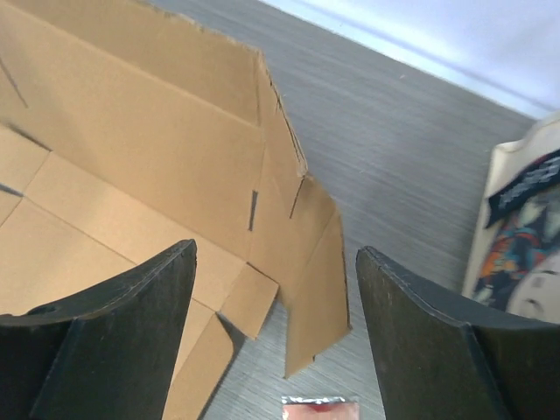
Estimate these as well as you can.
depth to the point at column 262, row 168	0.220 metres
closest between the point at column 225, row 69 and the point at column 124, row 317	the point at column 124, row 317
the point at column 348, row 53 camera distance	0.421 metres
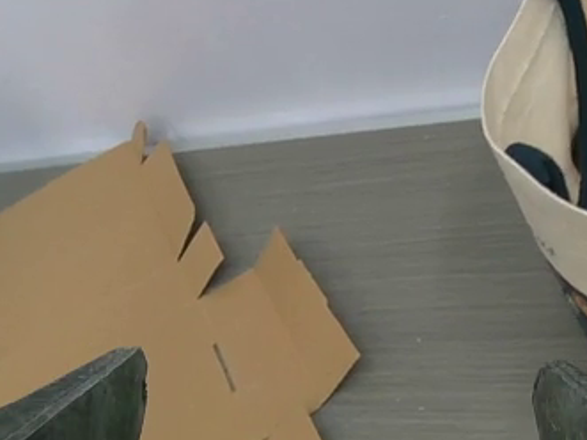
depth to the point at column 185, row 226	0.769 metres
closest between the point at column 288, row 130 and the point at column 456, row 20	the point at column 456, row 20
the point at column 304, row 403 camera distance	0.582 metres
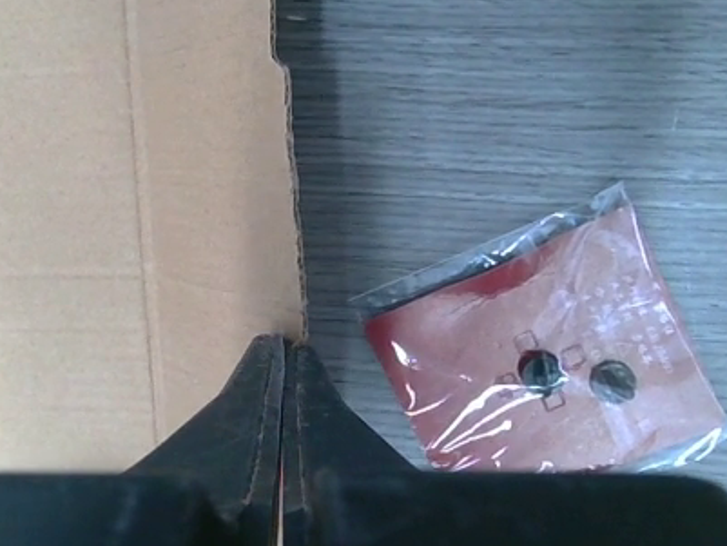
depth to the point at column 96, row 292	0.190 metres
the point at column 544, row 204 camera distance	0.177 metres
